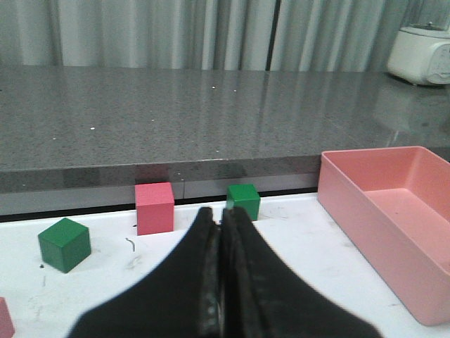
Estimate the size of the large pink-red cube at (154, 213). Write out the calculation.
Real span ≈ 8.3 cm
Endpoints: (153, 183), (156, 233)
Span in the image = √((156 - 153)² + (233 - 183)²) = 50 px
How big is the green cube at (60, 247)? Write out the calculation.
Real span ≈ 7.4 cm
Endpoints: (43, 259), (88, 229)
Span in the image = √((88 - 43)² + (259 - 229)²) = 54 px
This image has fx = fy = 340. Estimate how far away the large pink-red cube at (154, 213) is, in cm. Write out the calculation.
Distance = focal length × real span / span in the image = 340 × 8.3 / 50 = 56.4 cm
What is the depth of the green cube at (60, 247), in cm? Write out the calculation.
Distance = focal length × real span / span in the image = 340 × 7.4 / 54 = 46.6 cm
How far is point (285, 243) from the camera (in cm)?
56.8
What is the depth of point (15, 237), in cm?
53.7
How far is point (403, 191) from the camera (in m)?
0.742
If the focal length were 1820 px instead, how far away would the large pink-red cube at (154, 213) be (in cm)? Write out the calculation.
Distance = focal length × real span / span in the image = 1820 × 8.3 / 50 = 302.1 cm
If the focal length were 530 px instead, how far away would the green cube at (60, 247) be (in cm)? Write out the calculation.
Distance = focal length × real span / span in the image = 530 × 7.4 / 54 = 72.6 cm
